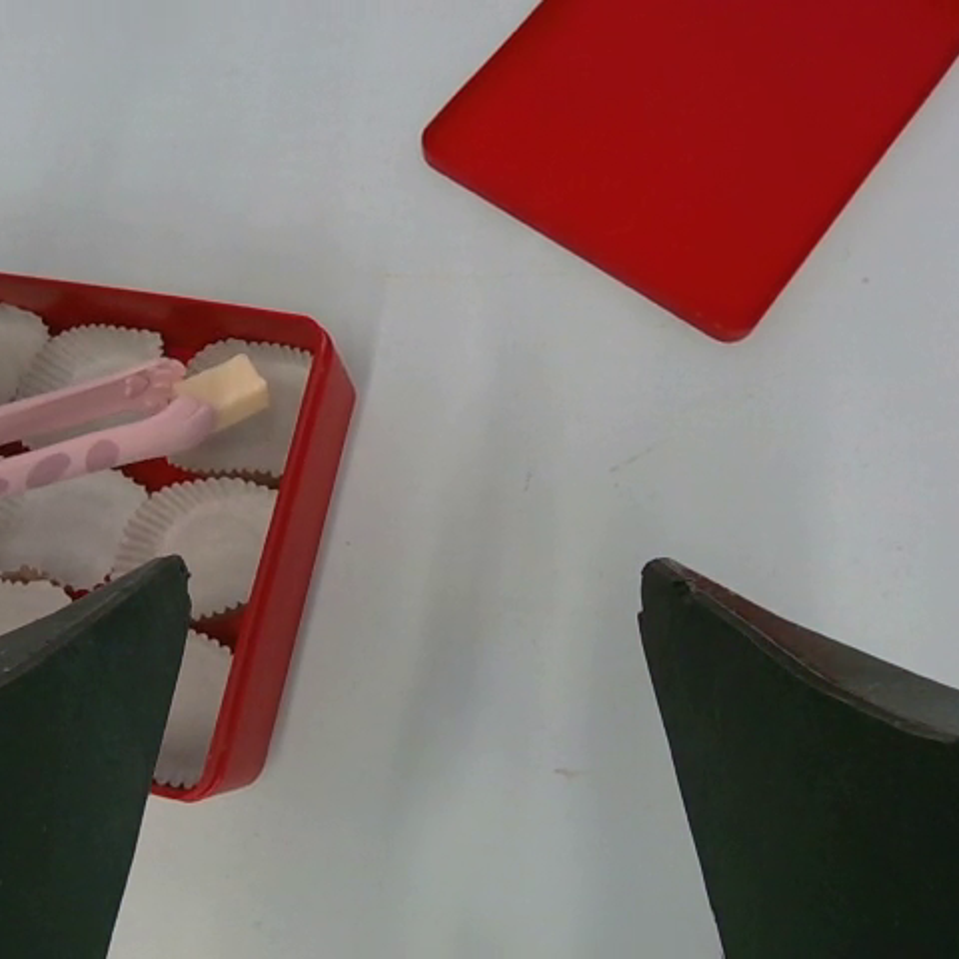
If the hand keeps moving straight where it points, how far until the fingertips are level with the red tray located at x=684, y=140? approximately 30.8 cm
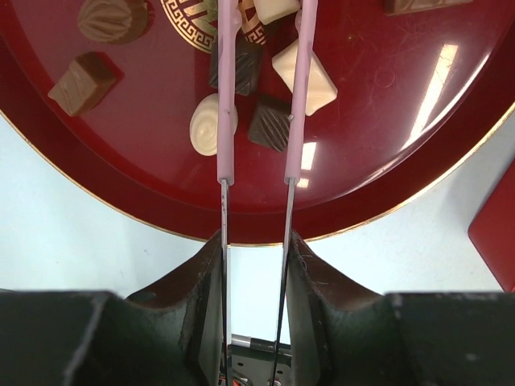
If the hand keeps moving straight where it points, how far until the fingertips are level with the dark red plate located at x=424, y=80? approximately 7.0 cm
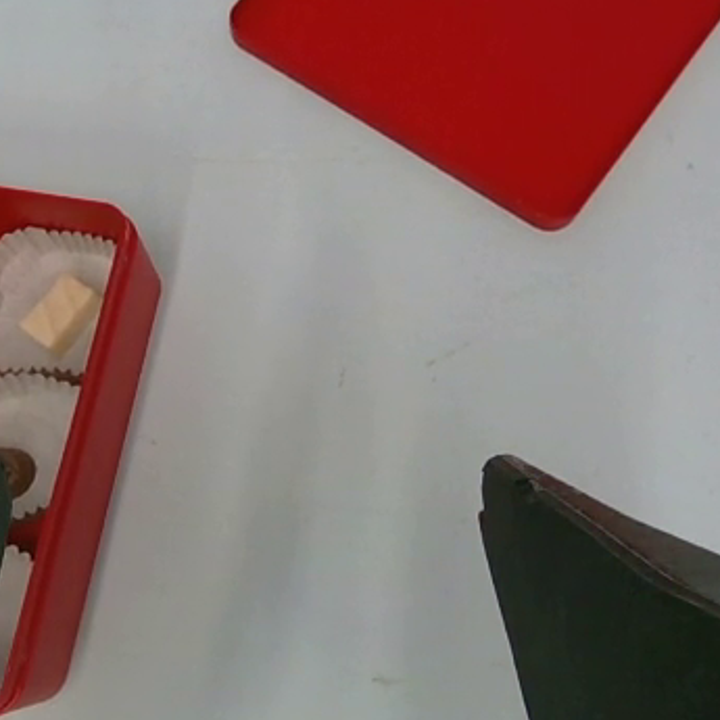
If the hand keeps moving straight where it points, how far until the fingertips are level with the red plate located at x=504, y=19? approximately 31.1 cm
